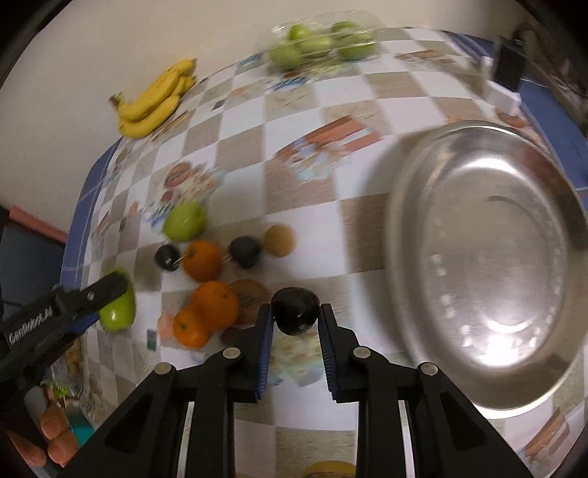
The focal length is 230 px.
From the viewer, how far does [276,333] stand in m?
0.164

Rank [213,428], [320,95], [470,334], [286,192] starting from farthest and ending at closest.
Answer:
1. [320,95]
2. [286,192]
3. [470,334]
4. [213,428]

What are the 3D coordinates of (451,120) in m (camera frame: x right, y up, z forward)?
(0.162, 0.136, 0.158)

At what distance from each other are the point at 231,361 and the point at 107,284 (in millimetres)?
120

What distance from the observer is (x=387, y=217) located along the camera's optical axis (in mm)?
130

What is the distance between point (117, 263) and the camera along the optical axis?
266 mm

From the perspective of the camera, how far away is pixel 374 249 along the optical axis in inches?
6.22

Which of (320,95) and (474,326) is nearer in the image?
(474,326)

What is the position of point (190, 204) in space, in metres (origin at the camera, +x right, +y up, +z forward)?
(-0.097, 0.046, 0.195)

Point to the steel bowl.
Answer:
(489,272)

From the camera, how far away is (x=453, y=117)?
15.8 cm

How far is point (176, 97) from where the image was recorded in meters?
0.311

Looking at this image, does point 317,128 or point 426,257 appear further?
point 317,128

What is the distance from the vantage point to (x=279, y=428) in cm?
14.1

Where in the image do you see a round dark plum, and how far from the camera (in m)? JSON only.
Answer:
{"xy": [295, 311], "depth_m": 0.116}

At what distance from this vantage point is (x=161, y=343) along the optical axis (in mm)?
199

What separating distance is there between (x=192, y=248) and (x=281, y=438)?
17.6cm

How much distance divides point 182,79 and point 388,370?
1.714 ft

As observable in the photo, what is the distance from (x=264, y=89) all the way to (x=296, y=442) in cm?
39.8
